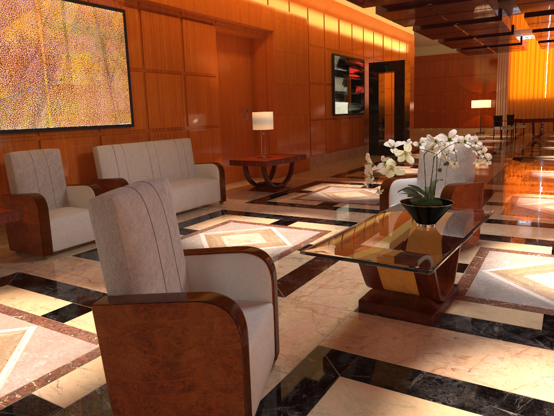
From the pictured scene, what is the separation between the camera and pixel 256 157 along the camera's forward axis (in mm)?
7917

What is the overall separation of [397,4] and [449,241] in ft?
27.5

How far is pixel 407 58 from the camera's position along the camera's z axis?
16.5 m

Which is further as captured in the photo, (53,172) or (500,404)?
(53,172)

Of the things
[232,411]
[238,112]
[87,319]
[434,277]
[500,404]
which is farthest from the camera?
[238,112]

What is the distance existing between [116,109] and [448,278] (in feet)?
14.8

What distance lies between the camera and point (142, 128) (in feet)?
21.1

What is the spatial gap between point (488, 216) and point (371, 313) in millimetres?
1108

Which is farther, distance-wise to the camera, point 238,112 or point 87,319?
point 238,112

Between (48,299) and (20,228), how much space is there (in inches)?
52.0

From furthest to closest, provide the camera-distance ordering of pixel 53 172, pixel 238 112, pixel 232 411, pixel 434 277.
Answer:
pixel 238 112 > pixel 53 172 > pixel 434 277 > pixel 232 411

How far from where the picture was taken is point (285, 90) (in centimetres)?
931

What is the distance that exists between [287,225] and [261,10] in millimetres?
4709

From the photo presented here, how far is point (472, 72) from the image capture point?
73.1 ft

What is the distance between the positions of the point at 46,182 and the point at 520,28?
19.3 meters

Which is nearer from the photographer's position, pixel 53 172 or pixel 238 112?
pixel 53 172

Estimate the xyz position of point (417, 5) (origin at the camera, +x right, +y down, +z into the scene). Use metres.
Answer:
(2.90, -3.77, 9.86)

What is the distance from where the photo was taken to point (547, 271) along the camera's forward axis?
3.61m

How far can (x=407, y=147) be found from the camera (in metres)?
3.02

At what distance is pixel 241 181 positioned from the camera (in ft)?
29.4

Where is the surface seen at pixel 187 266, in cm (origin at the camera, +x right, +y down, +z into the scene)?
(-44, 38, 235)

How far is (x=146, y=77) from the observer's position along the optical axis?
21.1ft

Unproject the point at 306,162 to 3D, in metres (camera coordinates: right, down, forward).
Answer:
(0.63, -0.56, 10.20)
